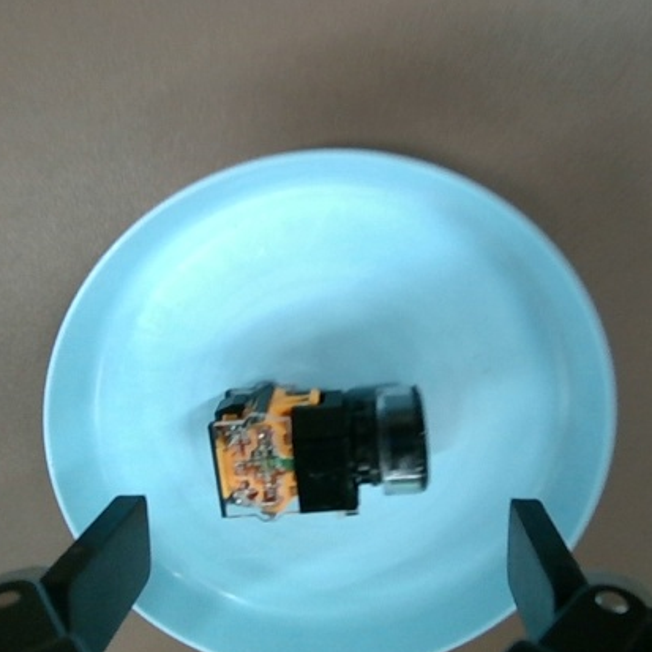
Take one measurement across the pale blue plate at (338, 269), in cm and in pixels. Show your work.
True size ≈ 18.7 cm
Opposite edges: (46, 411), (614, 411)
Apparent size = 614 − 46 = 568 px
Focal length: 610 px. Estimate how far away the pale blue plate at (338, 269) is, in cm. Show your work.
Distance = focal length × true size / apparent size = 610 × 18.7 / 568 = 20.1 cm
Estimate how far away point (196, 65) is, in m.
0.19
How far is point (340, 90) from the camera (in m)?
0.19
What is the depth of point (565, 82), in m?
0.20
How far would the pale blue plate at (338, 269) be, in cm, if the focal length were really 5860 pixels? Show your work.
Distance = focal length × true size / apparent size = 5860 × 18.7 / 568 = 192.9 cm
